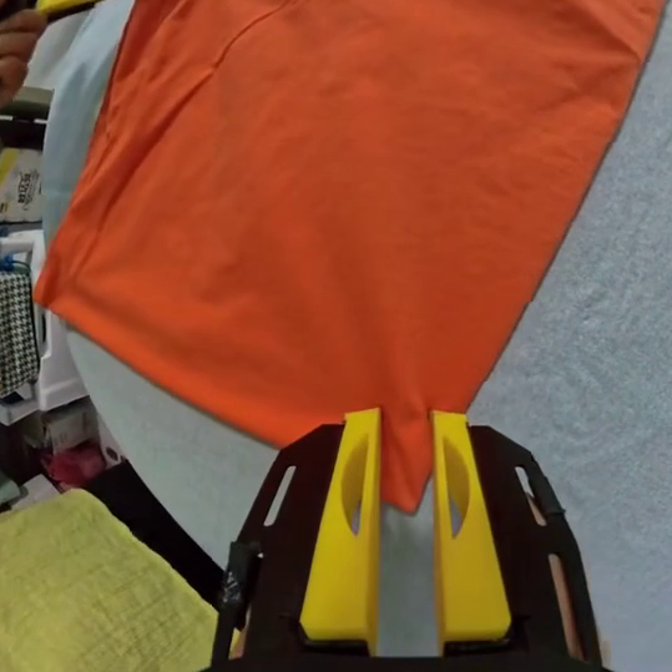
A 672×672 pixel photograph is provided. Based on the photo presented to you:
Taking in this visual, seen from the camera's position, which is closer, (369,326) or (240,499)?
(369,326)

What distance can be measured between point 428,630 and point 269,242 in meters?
0.441

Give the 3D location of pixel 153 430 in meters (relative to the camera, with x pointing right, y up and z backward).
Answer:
(-0.217, -0.097, -0.375)

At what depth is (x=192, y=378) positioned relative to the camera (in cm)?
30.5

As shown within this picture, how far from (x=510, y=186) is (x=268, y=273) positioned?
187 mm

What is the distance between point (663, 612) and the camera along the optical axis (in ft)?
0.598

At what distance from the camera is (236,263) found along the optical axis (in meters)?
0.285

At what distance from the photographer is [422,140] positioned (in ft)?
0.744

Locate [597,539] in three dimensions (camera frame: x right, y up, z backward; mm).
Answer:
(240, -179, -217)

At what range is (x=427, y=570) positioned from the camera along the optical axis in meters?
0.283

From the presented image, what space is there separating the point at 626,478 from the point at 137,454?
0.541 metres

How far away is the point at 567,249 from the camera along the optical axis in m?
0.214

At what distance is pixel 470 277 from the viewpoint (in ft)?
0.751

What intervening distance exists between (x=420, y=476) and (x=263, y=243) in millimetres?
225

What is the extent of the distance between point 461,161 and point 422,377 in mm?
157

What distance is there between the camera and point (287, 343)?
0.280 metres

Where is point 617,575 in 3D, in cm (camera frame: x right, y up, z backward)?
(28.0, -22.9, -20.8)

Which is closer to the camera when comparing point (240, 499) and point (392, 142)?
point (392, 142)

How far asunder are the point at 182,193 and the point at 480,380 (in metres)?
0.298

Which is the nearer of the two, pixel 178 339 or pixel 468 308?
pixel 468 308

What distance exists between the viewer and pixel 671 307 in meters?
0.186
